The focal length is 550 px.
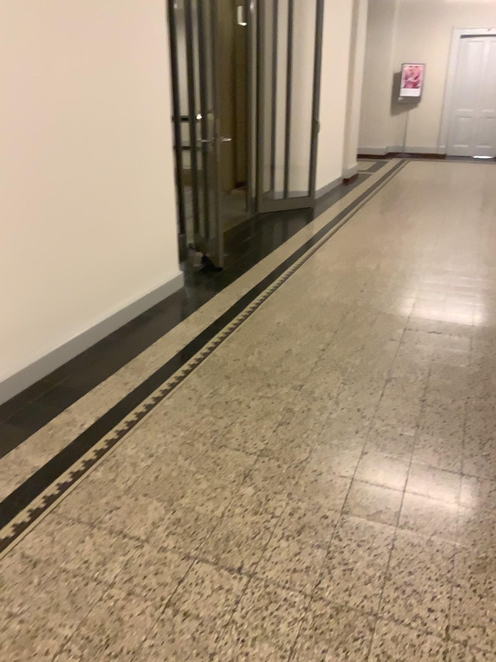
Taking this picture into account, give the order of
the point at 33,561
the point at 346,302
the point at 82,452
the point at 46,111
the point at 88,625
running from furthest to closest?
the point at 346,302, the point at 46,111, the point at 82,452, the point at 33,561, the point at 88,625

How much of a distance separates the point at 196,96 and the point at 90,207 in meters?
1.44

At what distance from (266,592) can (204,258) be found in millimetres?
3279

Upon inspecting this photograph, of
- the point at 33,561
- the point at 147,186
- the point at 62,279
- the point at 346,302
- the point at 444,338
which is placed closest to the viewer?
the point at 33,561

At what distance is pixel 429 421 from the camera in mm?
2600

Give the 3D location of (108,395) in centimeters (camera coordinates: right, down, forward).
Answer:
(-71, 37, 282)

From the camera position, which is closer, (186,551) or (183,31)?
(186,551)

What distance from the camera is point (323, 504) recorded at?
6.84 ft

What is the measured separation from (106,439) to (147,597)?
2.92 feet

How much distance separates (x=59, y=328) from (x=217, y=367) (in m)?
0.91

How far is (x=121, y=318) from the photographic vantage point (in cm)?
365

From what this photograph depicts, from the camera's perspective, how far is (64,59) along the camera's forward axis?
9.22 ft

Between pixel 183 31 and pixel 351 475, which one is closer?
pixel 351 475

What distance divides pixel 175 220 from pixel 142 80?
1.05m

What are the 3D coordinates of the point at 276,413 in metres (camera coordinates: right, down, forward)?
(0.14, 0.43, 2.66)

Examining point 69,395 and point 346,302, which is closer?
point 69,395

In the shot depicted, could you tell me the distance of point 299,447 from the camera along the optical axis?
241 centimetres

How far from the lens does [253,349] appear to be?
3.32m

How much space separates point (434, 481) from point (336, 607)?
0.75 m

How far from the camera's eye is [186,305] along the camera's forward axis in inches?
156

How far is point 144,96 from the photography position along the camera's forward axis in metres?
3.51

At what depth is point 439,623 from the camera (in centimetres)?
162

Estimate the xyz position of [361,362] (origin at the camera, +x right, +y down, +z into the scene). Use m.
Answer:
(0.66, 0.22, 3.16)
